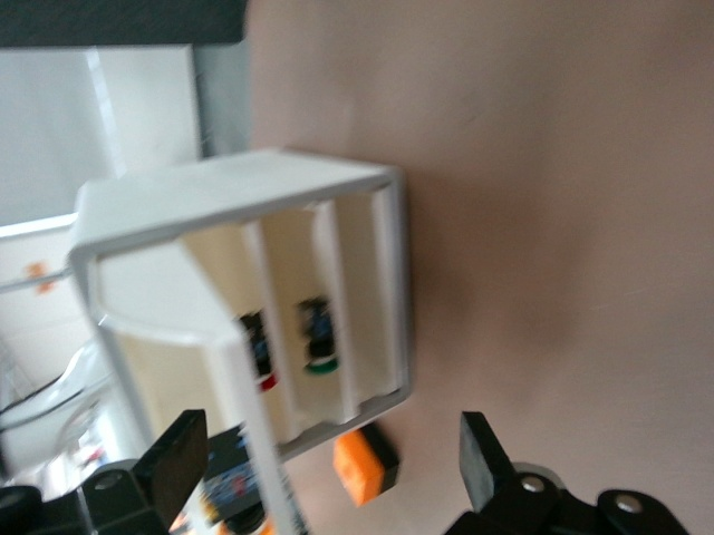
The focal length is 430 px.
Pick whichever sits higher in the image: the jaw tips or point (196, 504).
The jaw tips
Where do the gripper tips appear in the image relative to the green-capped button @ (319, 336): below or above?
Below
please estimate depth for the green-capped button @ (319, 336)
About 45.1 centimeters
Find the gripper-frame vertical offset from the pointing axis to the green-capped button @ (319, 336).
Down: 2.9 centimeters
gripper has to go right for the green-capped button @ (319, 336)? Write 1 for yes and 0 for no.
0
